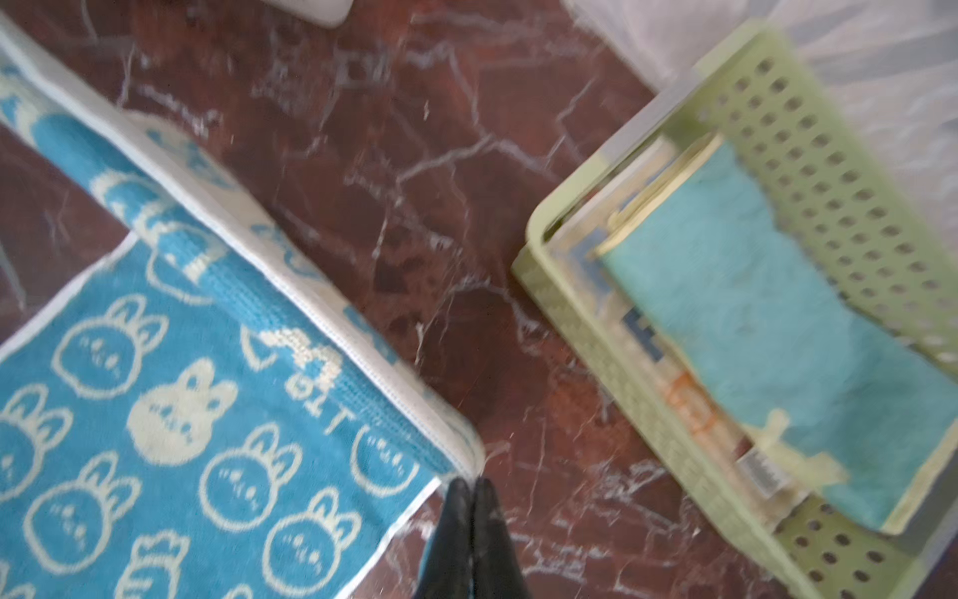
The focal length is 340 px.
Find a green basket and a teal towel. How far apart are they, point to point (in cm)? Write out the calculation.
Green basket: pixel (750, 92), depth ≈ 22.3 cm
Teal towel: pixel (846, 406), depth ≈ 23.5 cm
Difference in the image plane ≈ 21.2 cm
Depth difference = 23.5 - 22.3 = 1.2 cm
Straight-line distance = √(difference in the image plane² + depth difference²) = √(21.2² + 1.2²) = 21.2 cm
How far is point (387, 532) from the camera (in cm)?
23.6
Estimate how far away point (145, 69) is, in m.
0.240
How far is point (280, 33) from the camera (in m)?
0.254
